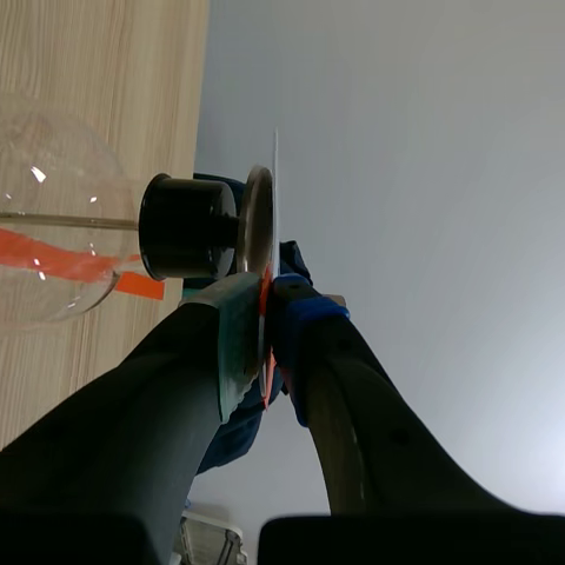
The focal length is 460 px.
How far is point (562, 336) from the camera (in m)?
1.208
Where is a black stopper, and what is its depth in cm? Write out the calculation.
Position in the image: (187, 217)
Endpoints: (188, 180), (188, 277)
Apparent size = 277 - 180 = 97 px
True size: about 3.4 cm
Distance = focal length * true size / apparent size = 460 * 3.4 / 97 = 16.1 cm
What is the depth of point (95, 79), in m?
0.331
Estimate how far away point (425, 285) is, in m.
1.158
